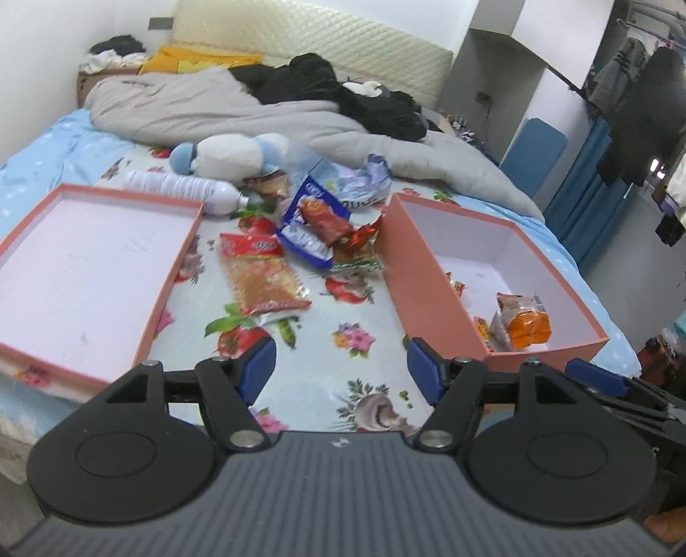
<question>What's the additional depth of point x=442, y=196 compared with point x=215, y=268 (cm)? A rough figure will do. Answer in JSON.</question>
<answer>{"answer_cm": 45}</answer>
<question>Point x=112, y=271 is how far from the camera (cm)? A rough figure will do. Answer in JSON.</question>
<answer>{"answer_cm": 36}</answer>
<question>Depth to point x=506, y=203, please. Give it in cm. A rough figure will do. Answer in JSON.</question>
<answer>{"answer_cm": 98}</answer>
<question>Point x=479, y=267 and point x=276, y=339: which one is nearer to the camera? Answer in JSON.</question>
<answer>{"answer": "point x=276, y=339"}</answer>
<question>Distance of point x=475, y=41 from the lens (cm)? A rough figure will do. Answer in JSON.</question>
<answer>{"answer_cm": 167}</answer>
<question>What is the true 3D distance from point x=276, y=339 to point x=475, y=41 (cm)? A rough figure will do. Answer in JSON.</question>
<answer>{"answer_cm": 233}</answer>
